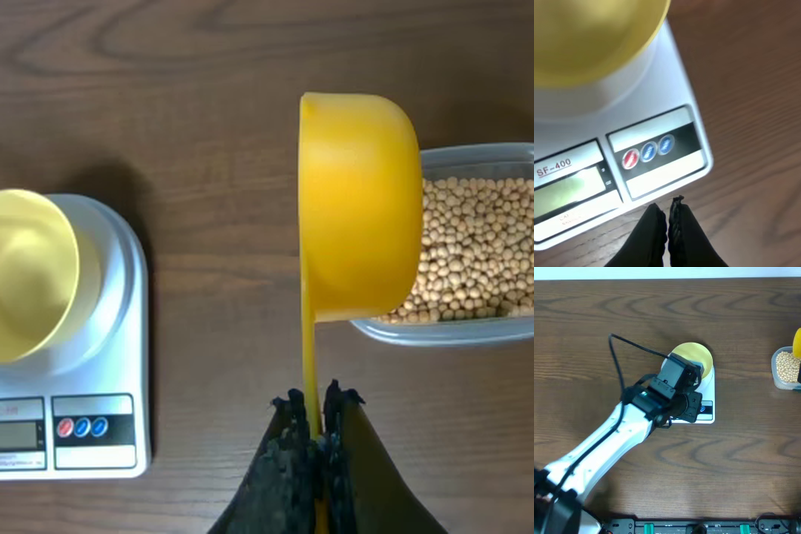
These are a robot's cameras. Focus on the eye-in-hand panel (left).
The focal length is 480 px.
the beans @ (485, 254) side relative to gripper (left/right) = Right
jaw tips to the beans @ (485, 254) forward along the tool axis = 21 cm
